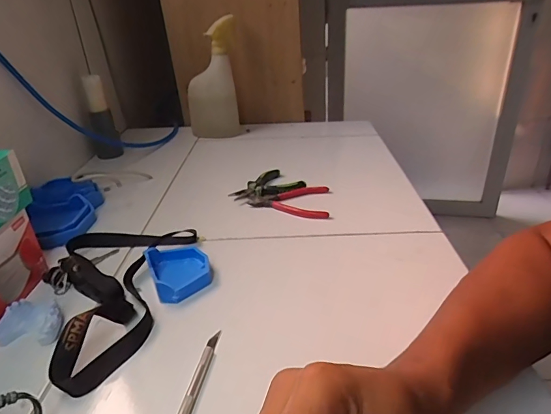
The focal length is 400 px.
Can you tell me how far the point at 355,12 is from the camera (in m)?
1.617

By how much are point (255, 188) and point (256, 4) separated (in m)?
0.421

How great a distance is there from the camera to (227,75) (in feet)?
2.718

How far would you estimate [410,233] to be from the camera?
51.5 cm

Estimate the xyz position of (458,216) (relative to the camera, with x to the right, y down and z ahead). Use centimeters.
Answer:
(86.8, 4.6, 185.3)

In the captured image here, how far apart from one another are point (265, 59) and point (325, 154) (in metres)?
0.273

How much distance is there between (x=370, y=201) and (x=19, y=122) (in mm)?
628

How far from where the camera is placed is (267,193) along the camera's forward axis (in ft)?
2.001

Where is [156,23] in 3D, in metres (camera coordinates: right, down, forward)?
(-0.247, -0.382, 0.835)

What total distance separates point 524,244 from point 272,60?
0.685 meters

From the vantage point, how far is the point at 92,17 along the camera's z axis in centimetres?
78.1

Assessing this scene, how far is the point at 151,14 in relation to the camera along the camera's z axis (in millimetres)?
830

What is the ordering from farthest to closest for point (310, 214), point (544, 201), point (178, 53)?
1. point (544, 201)
2. point (178, 53)
3. point (310, 214)

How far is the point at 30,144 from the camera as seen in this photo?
0.751 m

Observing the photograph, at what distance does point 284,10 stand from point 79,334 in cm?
71.8

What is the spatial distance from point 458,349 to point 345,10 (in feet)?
5.360

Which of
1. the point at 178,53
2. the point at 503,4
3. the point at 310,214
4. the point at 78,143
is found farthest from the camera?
the point at 503,4

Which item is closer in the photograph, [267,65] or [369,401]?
[369,401]

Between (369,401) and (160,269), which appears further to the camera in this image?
(160,269)

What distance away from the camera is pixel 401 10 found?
5.316 feet

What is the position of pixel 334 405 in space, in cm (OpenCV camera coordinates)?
(2.7, 9.0, 18.0)

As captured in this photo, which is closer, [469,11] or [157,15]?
[157,15]

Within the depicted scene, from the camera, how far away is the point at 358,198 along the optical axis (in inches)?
24.30
